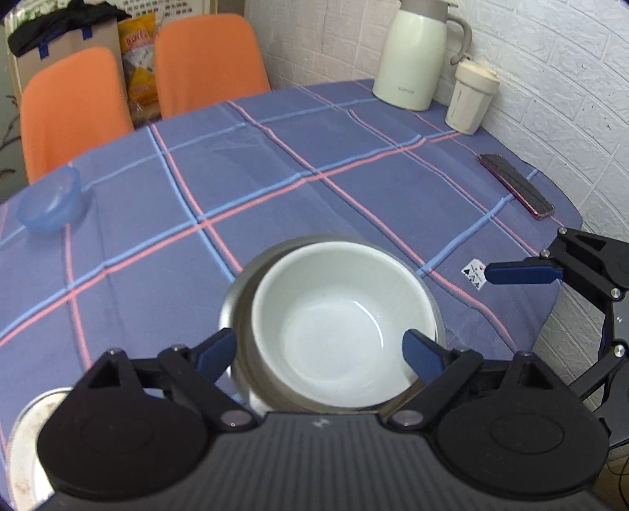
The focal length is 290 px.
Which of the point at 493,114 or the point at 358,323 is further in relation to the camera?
the point at 493,114

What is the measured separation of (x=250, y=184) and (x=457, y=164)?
306 millimetres

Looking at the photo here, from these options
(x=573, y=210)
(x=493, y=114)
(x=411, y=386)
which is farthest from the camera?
(x=493, y=114)

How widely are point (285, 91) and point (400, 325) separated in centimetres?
51.0

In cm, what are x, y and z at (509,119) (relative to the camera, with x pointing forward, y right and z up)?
(46.3, 37.7, 29.1)

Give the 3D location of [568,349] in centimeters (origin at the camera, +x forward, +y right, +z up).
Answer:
(52.7, 61.5, -22.2)

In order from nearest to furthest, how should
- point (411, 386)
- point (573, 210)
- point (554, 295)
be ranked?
1. point (411, 386)
2. point (554, 295)
3. point (573, 210)

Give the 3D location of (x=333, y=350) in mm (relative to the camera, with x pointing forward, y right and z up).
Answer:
(180, 5, -56)

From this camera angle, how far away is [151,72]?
810 millimetres

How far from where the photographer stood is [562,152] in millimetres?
401

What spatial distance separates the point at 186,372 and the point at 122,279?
200mm

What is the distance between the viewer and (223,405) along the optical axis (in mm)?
64

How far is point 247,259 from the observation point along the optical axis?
251 millimetres

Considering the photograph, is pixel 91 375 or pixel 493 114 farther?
pixel 493 114

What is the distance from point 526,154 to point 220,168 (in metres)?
0.569

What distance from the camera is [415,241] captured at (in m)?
0.292

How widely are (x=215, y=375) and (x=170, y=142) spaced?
1.238 ft

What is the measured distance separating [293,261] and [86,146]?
81.4cm

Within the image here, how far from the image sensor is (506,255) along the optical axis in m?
0.299

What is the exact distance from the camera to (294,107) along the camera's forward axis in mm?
454

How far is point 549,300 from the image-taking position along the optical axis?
26.7cm

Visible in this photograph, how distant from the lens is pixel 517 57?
0.371m
